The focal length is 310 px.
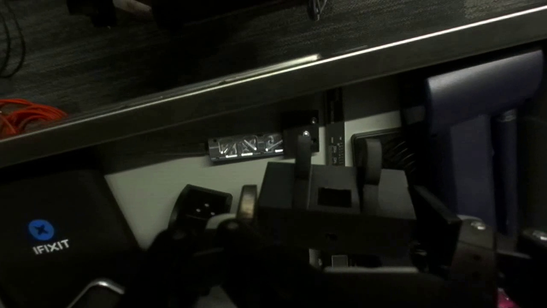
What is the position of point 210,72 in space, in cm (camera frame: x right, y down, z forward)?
(-22.2, -28.4, 106.9)

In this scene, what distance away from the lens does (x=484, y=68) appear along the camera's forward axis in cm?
20.1

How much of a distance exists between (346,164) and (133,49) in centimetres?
102.0

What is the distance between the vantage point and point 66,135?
0.21m

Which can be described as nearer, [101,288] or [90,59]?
[101,288]

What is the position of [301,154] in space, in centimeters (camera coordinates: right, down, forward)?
(1.3, -0.1, 15.0)

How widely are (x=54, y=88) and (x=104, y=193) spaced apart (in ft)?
3.56

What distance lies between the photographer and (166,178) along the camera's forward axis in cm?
29.4

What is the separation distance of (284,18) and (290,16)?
0.02 metres

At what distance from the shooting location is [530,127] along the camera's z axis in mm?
229

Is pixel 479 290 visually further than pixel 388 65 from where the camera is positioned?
No

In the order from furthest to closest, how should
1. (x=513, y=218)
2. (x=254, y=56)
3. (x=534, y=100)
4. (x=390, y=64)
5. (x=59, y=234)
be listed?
(x=254, y=56) > (x=59, y=234) > (x=513, y=218) > (x=534, y=100) > (x=390, y=64)

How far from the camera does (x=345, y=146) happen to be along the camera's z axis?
10.87 inches

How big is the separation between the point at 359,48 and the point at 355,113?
0.279ft

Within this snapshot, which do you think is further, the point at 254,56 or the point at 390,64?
the point at 254,56

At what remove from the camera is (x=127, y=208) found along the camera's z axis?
30.4cm

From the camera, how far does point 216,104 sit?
0.20 m

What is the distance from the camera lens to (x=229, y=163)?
0.29 meters

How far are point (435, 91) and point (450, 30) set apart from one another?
3.9cm

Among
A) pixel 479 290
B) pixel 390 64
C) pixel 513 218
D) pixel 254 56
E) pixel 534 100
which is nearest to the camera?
pixel 479 290

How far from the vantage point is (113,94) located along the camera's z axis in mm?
1111

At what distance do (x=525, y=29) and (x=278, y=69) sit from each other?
14.3 cm

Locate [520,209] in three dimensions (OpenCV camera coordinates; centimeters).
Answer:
(20.0, 4.4, 25.6)
